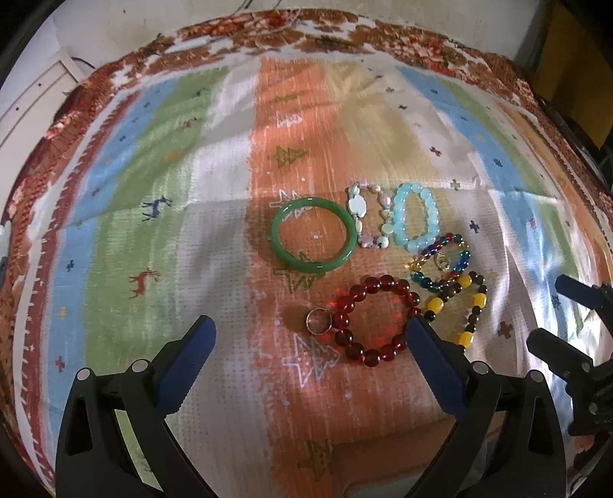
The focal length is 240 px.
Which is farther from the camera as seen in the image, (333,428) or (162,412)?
(333,428)

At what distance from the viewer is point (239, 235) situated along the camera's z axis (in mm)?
195

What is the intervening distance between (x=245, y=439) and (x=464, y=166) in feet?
1.219

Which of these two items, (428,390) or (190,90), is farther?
(190,90)

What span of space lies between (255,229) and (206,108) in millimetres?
243

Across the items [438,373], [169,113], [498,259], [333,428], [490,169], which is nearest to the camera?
[438,373]

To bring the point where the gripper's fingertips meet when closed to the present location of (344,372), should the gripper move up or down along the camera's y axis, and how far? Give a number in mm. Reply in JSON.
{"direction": "down", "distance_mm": 50}

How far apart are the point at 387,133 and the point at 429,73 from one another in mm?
405

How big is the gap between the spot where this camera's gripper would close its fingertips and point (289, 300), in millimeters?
45

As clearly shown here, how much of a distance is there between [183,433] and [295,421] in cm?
8.6

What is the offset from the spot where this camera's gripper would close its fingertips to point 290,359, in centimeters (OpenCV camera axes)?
(-1.4, 4.0, 2.2)

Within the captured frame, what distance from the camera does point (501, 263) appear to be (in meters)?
0.194

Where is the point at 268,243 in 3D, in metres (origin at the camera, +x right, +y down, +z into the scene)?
(-0.035, -0.008, 0.194)

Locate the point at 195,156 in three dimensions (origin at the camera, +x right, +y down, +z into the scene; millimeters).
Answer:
(-133, -111, 233)

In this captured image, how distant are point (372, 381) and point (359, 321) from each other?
0.048 m

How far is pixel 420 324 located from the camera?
97 mm

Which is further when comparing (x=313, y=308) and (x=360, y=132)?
(x=360, y=132)

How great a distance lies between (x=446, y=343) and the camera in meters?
0.080

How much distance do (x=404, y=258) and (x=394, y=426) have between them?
14.1 cm

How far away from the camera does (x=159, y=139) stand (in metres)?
0.253

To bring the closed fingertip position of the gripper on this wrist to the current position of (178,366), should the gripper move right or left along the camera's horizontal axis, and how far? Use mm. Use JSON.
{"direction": "left", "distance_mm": 49}

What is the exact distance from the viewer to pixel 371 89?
0.327 metres

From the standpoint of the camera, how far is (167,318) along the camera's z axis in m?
0.157

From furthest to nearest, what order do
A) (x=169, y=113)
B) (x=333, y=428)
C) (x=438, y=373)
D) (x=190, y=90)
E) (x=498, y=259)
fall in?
1. (x=190, y=90)
2. (x=169, y=113)
3. (x=498, y=259)
4. (x=333, y=428)
5. (x=438, y=373)

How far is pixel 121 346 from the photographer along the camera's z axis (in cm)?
14.0

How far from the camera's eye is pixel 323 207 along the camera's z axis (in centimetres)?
21.3

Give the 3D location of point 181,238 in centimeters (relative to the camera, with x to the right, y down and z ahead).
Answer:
(-11.7, -1.3, 18.9)
